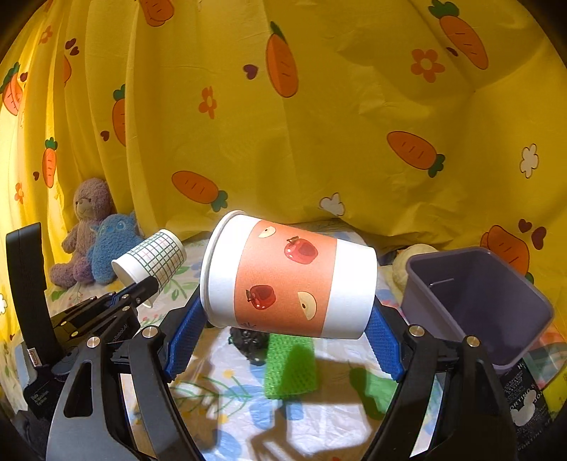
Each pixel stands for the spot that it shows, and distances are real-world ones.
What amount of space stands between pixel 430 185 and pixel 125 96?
76.9 centimetres

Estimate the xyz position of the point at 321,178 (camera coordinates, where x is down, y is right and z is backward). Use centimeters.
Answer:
(-10.9, 8.1, -43.1)

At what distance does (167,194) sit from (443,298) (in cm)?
69.0

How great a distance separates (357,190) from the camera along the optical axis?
0.475 meters

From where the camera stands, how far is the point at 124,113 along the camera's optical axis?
40.2 cm

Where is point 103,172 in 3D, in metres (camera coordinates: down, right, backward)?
(-0.199, -0.596, -0.530)

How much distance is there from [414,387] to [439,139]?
0.554 m

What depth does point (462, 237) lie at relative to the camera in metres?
0.449

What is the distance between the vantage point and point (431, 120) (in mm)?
373

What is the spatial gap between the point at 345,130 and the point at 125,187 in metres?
0.611

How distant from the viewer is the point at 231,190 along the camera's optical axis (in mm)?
540

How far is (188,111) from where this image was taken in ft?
1.475

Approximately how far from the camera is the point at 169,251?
0.218 meters

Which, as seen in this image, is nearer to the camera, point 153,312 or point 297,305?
point 297,305

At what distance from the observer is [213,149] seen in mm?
490

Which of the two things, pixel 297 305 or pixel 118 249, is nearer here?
pixel 297 305

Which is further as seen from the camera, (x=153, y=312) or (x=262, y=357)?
(x=153, y=312)

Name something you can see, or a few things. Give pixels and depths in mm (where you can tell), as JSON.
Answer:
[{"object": "black crumpled scrap", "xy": [248, 344], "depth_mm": 258}, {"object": "purple bin", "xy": [475, 309]}, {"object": "orange apple band", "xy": [287, 280]}]
